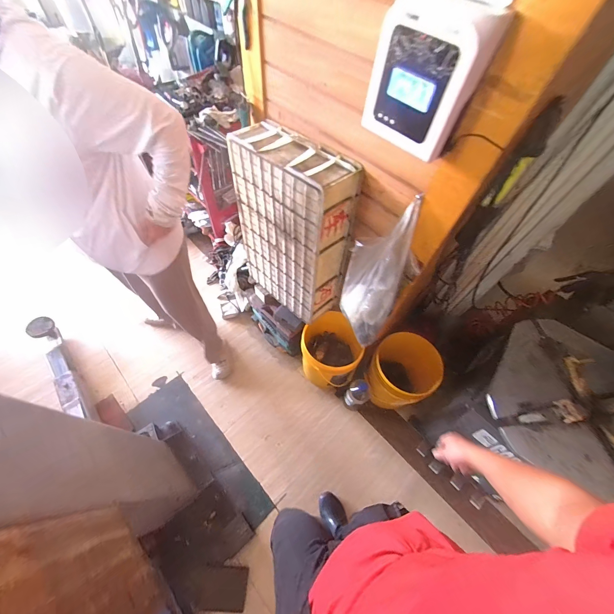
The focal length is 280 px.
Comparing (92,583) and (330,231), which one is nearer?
(92,583)

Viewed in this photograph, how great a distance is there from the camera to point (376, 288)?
788mm

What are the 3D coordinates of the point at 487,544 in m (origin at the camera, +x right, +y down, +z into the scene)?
(0.706, 0.927, 1.080)

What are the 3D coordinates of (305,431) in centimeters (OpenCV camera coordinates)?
(-0.6, 59.1, 131.6)

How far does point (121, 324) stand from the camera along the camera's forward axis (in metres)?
1.518

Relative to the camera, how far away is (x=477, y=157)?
0.559 meters

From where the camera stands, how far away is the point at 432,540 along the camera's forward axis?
42.7cm

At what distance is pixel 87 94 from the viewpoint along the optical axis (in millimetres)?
551

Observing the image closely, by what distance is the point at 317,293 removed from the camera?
1.089 metres

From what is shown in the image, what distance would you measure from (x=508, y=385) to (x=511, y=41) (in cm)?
84.1

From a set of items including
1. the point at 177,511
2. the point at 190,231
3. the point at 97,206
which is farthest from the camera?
the point at 190,231

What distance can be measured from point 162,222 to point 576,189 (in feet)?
3.828

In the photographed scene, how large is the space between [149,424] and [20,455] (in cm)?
82.6

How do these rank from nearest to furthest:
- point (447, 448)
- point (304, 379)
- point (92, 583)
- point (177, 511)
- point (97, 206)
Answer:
1. point (92, 583)
2. point (447, 448)
3. point (97, 206)
4. point (177, 511)
5. point (304, 379)

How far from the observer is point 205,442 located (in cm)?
124.5

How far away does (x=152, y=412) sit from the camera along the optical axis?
51.52 inches

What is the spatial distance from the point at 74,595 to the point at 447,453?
0.666 meters

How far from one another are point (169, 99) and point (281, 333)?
1223 mm

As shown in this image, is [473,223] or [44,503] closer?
[44,503]

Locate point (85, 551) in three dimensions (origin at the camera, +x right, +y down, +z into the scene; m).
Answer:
(-0.301, 0.333, 0.375)

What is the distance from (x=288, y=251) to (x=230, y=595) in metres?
1.228

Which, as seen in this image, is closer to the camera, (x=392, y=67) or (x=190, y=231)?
(x=392, y=67)

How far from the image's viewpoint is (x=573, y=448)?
0.722 metres
